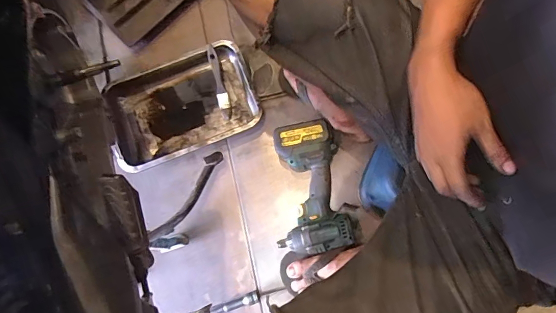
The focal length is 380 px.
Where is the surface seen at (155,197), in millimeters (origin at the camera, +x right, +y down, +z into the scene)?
(-264, 87, 833)

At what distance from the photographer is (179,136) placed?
2.812 feet

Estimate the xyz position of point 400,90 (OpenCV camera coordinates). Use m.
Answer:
(0.161, -0.087, 0.483)

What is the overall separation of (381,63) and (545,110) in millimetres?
228

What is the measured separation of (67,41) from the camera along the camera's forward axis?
0.62 m

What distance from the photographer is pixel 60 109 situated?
0.62 m

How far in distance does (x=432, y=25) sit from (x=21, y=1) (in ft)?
1.56

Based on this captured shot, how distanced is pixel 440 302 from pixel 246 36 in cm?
71.0

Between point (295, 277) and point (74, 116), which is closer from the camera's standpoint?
point (74, 116)

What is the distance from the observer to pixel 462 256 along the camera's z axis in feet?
1.41

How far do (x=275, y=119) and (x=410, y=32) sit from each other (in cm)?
42.9

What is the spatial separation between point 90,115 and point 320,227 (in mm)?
450

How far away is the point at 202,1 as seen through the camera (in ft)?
2.98

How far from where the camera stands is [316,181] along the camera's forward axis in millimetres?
752

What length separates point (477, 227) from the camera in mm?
439

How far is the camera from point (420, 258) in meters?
0.43

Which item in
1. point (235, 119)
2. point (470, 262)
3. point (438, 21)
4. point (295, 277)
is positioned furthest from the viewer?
point (235, 119)

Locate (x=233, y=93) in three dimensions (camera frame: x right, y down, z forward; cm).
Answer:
(-10.1, -14.4, 86.0)

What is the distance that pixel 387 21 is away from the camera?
0.46 metres

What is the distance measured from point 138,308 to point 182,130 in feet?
1.75

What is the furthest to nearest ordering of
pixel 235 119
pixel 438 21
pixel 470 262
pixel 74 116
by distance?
pixel 235 119
pixel 74 116
pixel 470 262
pixel 438 21

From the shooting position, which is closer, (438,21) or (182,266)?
(438,21)

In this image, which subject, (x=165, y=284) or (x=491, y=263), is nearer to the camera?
(x=491, y=263)
